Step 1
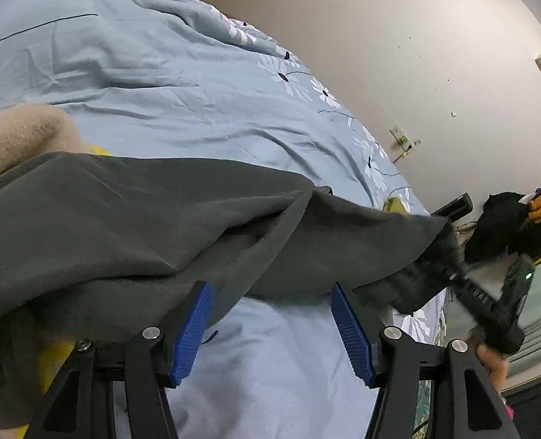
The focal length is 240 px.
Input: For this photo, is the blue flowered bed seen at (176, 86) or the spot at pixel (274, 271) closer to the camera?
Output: the spot at pixel (274, 271)
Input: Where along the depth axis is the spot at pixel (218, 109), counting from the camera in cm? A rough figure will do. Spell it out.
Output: thirty-nine centimetres
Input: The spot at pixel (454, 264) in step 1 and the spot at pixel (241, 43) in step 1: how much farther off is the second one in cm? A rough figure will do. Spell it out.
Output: thirty-nine centimetres
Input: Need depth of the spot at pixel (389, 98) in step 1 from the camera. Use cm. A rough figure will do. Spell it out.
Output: one hundred fifty-seven centimetres
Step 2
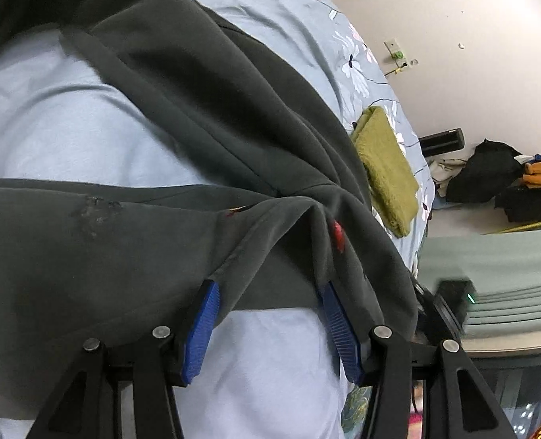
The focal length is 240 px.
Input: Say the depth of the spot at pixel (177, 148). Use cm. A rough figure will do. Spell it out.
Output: sixteen centimetres
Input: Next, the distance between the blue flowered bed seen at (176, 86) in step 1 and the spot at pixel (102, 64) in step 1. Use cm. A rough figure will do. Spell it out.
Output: fifteen centimetres
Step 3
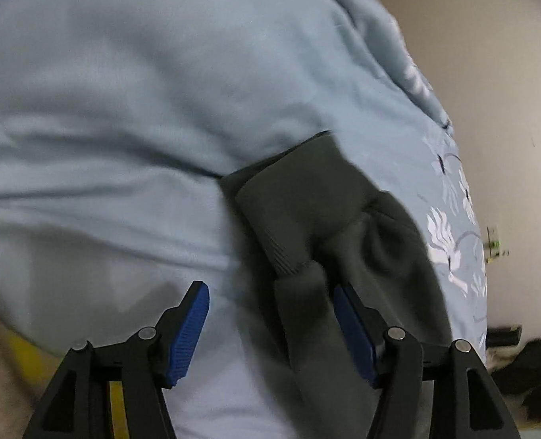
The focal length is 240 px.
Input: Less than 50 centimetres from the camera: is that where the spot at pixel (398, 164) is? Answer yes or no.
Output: yes
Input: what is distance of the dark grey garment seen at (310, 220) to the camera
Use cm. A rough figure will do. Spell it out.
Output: sixteen centimetres
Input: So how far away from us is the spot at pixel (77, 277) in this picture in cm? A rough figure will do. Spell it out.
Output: ten centimetres
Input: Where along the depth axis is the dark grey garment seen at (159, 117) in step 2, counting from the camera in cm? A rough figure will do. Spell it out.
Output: fifteen centimetres
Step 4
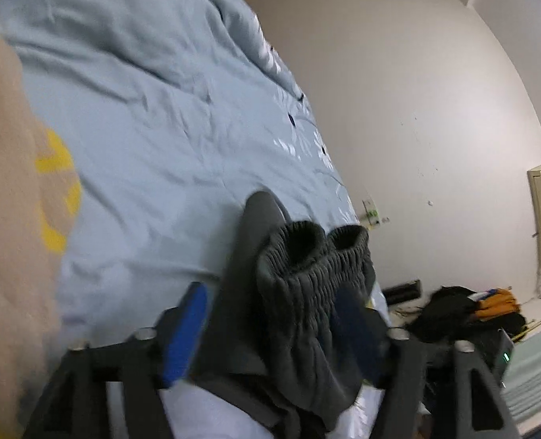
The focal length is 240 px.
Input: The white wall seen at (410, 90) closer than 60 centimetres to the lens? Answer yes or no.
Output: no
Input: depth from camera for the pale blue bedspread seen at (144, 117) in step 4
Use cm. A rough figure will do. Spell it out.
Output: twenty-three centimetres
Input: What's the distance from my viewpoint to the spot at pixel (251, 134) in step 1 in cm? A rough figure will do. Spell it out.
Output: thirty-eight centimetres
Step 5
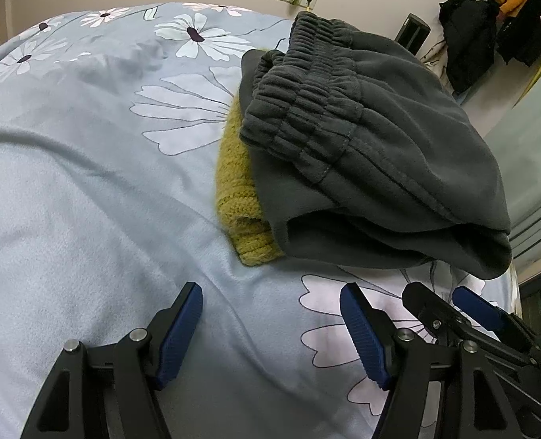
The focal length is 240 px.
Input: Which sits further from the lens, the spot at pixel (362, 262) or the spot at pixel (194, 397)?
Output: the spot at pixel (362, 262)
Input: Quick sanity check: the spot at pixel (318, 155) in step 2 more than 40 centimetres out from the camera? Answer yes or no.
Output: no
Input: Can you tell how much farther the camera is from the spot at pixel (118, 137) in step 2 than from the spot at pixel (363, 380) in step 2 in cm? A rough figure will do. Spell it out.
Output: seven centimetres
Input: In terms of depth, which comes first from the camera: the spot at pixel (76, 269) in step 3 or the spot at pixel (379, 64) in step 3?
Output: the spot at pixel (76, 269) in step 3
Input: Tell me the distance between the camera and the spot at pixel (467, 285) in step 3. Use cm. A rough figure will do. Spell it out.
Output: forty-four centimetres
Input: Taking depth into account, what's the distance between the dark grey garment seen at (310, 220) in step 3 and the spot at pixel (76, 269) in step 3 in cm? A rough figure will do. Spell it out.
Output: fifteen centimetres
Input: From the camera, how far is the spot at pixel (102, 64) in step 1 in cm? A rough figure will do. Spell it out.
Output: twenty-five centimetres
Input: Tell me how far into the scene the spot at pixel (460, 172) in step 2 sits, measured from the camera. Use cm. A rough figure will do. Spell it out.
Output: one hundred thirty-nine centimetres
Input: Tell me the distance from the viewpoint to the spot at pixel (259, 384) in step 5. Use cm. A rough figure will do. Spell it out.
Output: eleven centimetres
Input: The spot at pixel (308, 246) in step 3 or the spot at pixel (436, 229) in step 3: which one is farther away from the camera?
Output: the spot at pixel (436, 229) in step 3
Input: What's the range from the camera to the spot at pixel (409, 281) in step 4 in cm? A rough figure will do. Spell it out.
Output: one hundred seventy-eight centimetres
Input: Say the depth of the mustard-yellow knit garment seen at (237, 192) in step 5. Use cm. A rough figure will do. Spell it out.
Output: thirteen centimetres
